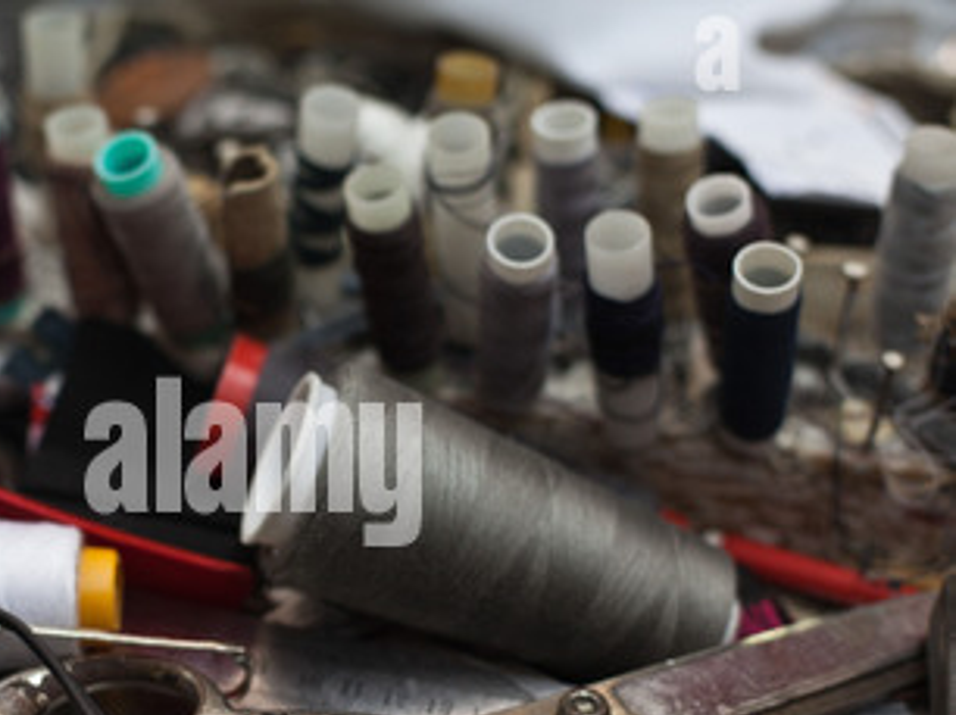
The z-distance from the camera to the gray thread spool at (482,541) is 55.9 centimeters.
